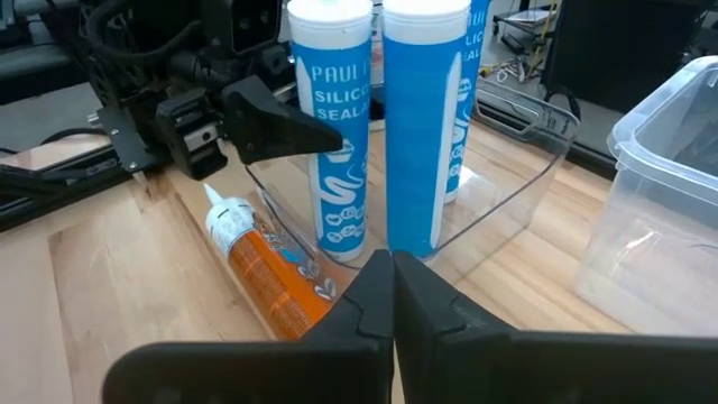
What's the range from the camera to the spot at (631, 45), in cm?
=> Its depth is about 183 centimetres.
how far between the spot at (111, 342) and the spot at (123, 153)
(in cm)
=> Close to 26 centimetres.
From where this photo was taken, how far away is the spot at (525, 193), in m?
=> About 0.30 metres from the camera.
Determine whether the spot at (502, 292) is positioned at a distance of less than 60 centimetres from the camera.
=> yes
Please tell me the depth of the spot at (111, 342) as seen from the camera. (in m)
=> About 0.30 metres.
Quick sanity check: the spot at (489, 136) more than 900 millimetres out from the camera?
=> no
